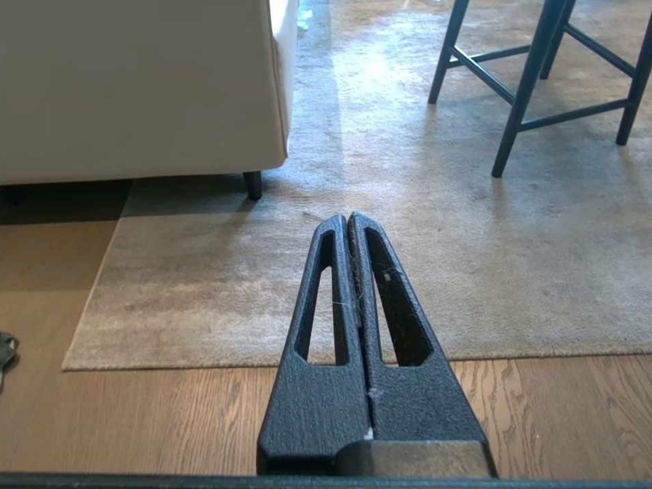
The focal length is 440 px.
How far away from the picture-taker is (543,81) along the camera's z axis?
1.409 metres

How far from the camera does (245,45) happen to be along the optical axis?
2.460 ft

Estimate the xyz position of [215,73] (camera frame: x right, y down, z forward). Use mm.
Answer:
(-200, -308, 786)

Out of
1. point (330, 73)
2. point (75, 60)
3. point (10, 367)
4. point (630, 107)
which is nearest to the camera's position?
point (75, 60)

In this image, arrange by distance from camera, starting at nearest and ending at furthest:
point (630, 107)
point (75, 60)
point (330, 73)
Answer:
1. point (75, 60)
2. point (630, 107)
3. point (330, 73)

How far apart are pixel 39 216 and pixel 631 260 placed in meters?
1.402

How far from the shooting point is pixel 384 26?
1704 millimetres

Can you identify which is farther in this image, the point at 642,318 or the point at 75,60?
the point at 642,318

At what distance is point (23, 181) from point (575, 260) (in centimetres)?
122.9

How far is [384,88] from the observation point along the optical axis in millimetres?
1417

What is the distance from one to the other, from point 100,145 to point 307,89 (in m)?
0.731

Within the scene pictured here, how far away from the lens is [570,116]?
1.076m

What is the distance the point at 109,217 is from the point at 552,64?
138.0cm

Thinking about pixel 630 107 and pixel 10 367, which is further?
pixel 630 107

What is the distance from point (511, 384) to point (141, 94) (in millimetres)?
856

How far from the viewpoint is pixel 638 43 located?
154.2cm

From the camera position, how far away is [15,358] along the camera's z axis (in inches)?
33.30

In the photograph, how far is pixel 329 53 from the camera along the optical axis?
1.579 meters

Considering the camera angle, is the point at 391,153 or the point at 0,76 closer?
the point at 0,76

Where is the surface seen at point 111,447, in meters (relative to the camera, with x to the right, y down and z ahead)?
(-0.368, 0.347, 0.731)

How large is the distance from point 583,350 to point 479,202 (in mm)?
404

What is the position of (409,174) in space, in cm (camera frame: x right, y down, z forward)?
(21.4, -17.9, 114.6)

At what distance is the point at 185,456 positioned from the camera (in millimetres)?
720
